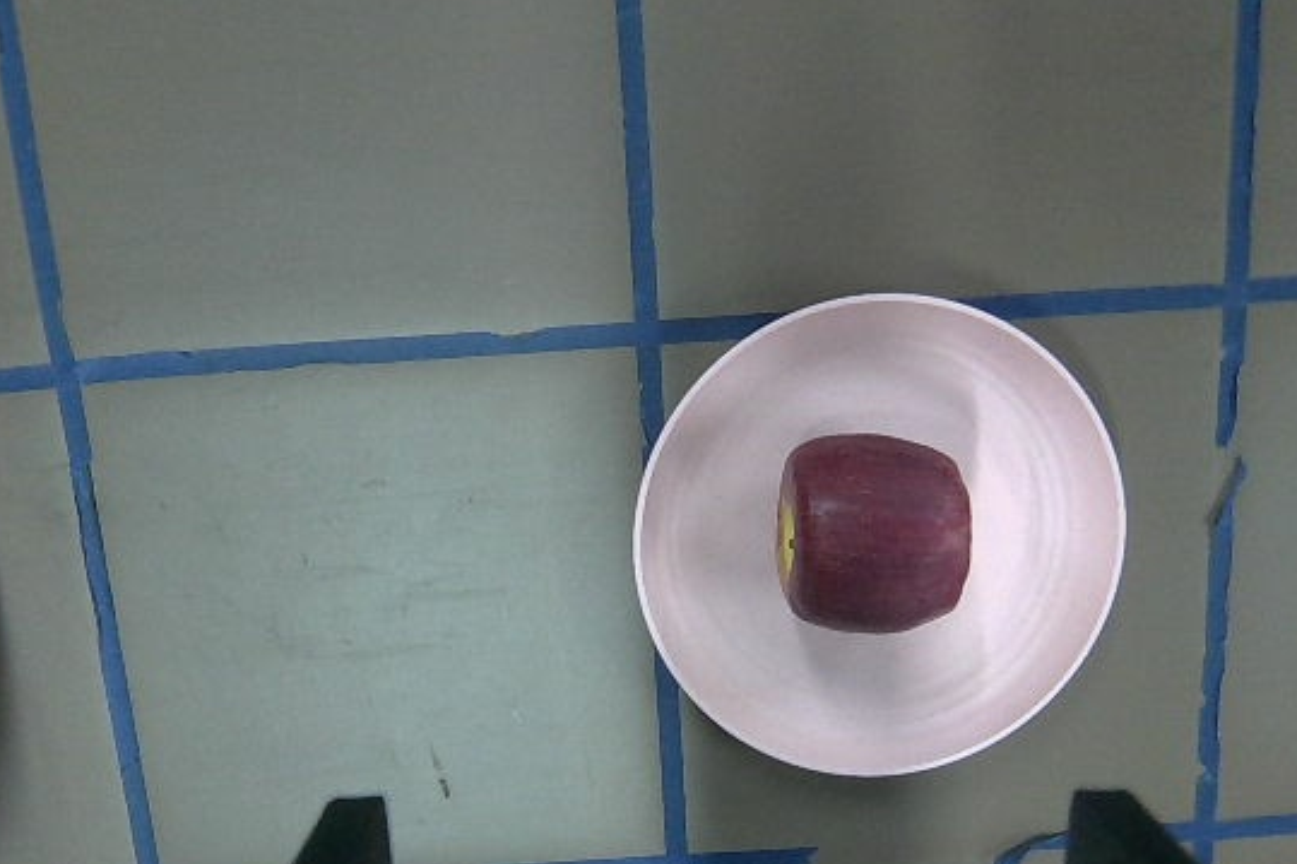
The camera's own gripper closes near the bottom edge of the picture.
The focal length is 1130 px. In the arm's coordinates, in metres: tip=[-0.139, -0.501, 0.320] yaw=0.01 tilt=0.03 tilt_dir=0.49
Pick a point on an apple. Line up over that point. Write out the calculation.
Apple: pixel (874, 518)
Spot straight below the gripper: (670, 500)
Offset right in the image ≈ 0.071 m
Offset up in the image ≈ 0.002 m
Image right, in the arm's axes = (cos(yaw), sin(yaw)) = (cos(0.01), sin(0.01)) = (1.000, 0.010)
Image up, in the arm's axes = (-sin(yaw), cos(yaw)) = (-0.010, 1.000)
Move = offset right * image right + offset up * image up = 0.071 * (1.000, 0.010) + 0.002 * (-0.010, 1.000) = (0.071, 0.003) m
New position = tip + move = (-0.139, -0.501) + (0.071, 0.003) = (-0.068, -0.498) m
Distance to move = sqrt(0.071^2 + 0.003^2) = 0.071 m
Already lined up (within 0.02 m)? 0.071 >= 0.02, so no
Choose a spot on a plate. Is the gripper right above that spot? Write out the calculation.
Plate: pixel (932, 371)
Spot straight below the gripper: (670, 500)
Offset right in the image ≈ 0.108 m
Offset up in the image ≈ 0.050 m
Image right, in the arm's axes = (cos(yaw), sin(yaw)) = (cos(0.01), sin(0.01)) = (1.000, 0.010)
Image up, in the arm's axes = (-sin(yaw), cos(yaw)) = (-0.010, 1.000)
Move = offset right * image right + offset up * image up = 0.108 * (1.000, 0.010) + 0.050 * (-0.010, 1.000) = (0.107, 0.051) m
New position = tip + move = (-0.139, -0.501) + (0.107, 0.051) = (-0.032, -0.450) m
Distance to move = sqrt(0.107^2 + 0.051^2) = 0.119 m
Lined up (within 0.02 m)? 0.119 >= 0.02, so no
